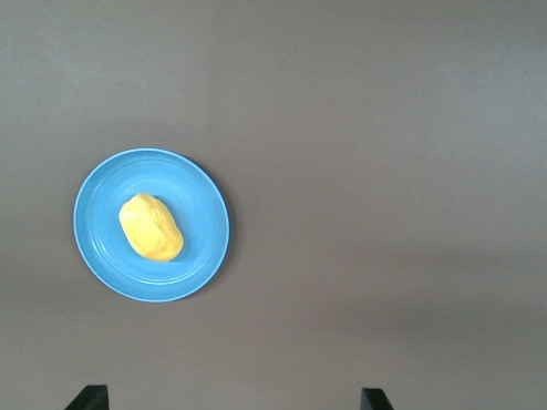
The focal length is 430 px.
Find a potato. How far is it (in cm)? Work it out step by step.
Pixel: (151, 227)
Edges: (132, 198), (169, 260)
Size in the image = sqrt((169 - 132)^2 + (260 - 198)^2) = 72 px
Actual size: about 8.7 cm
Depth = focal length * actual size / size in the image = 430 * 8.7 / 72 = 52.0 cm
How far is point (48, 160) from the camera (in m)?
0.55
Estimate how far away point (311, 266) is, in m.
0.57
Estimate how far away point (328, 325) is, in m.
0.59
